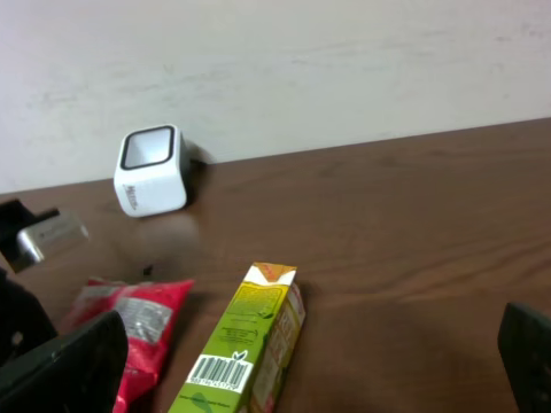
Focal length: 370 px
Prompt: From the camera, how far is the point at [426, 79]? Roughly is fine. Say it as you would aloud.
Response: five hundred forty-two millimetres

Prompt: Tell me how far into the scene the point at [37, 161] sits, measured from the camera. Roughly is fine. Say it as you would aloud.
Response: six hundred sixty-eight millimetres

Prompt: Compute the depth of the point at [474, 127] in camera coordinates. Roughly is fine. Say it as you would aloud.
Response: five hundred seventy-four millimetres

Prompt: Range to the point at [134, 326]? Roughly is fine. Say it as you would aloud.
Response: two hundred ninety-five millimetres

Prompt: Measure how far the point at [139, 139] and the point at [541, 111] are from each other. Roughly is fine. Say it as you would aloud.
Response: six hundred seventeen millimetres

